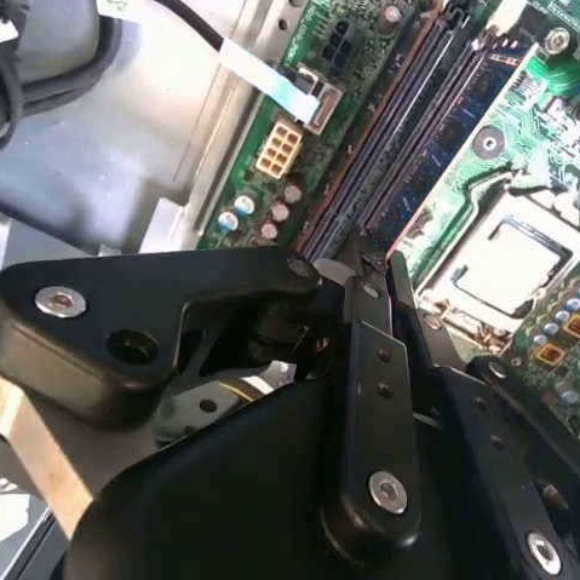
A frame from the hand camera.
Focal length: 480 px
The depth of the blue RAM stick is 15.9cm.
